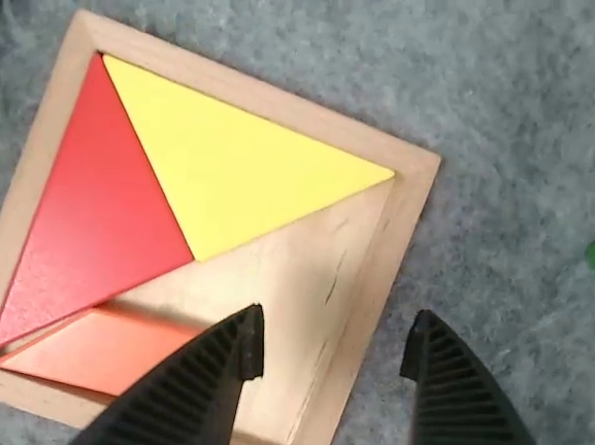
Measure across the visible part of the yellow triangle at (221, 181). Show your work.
Actual size ~ 4.9 cm
Edge pixels: (192, 254), (250, 113)
Apparent size = sqrt((250 - 192)**2 + (254 - 113)**2) = 152 px
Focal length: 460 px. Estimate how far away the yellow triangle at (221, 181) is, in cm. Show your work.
Distance = focal length * actual size / apparent size = 460 * 4.9 / 152 = 14.8 cm
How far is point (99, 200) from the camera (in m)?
0.148
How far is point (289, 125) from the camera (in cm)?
15.3
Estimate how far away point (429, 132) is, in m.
0.162
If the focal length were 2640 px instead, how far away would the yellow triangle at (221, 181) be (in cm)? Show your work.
Distance = focal length * actual size / apparent size = 2640 * 4.9 / 152 = 85.1 cm
